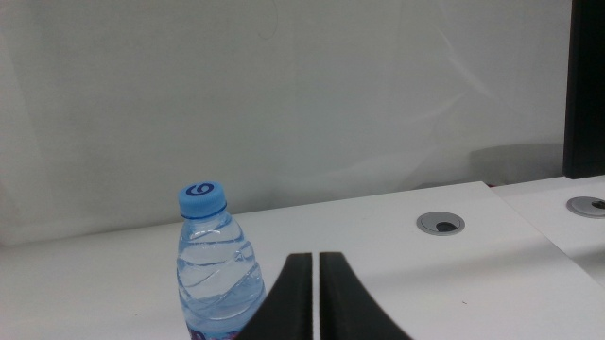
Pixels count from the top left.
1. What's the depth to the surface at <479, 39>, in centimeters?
I'd estimate 58.5 centimeters.
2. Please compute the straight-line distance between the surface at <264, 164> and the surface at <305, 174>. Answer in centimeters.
Close to 6.3 centimeters.
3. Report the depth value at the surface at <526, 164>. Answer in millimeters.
I'd say 676 millimeters.
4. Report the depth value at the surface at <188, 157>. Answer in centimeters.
That's 58.3 centimeters.
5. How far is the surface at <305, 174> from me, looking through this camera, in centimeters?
62.2 centimeters from the camera.
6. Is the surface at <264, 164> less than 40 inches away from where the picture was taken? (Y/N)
Y
